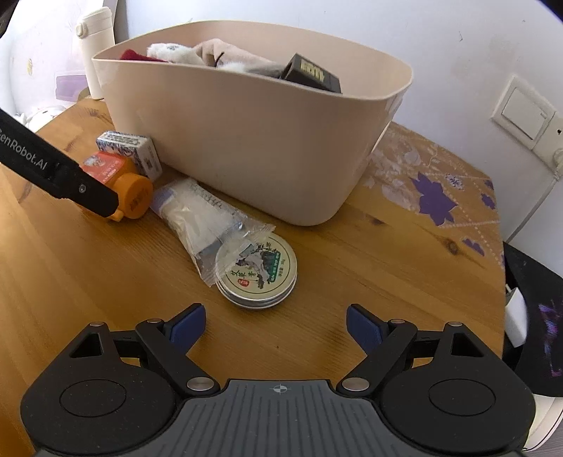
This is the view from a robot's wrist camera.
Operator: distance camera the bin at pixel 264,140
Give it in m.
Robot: 0.140 meters
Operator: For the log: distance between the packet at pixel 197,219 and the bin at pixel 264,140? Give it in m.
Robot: 0.068 meters
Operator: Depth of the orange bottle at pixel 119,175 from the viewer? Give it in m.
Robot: 0.173 meters
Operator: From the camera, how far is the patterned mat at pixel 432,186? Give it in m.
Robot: 0.270 meters
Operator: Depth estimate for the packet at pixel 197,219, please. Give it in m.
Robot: 0.166 meters
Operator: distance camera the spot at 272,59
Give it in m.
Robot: 0.270 meters
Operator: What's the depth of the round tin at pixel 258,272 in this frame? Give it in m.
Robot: 0.158 meters
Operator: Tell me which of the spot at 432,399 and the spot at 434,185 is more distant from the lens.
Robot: The spot at 434,185
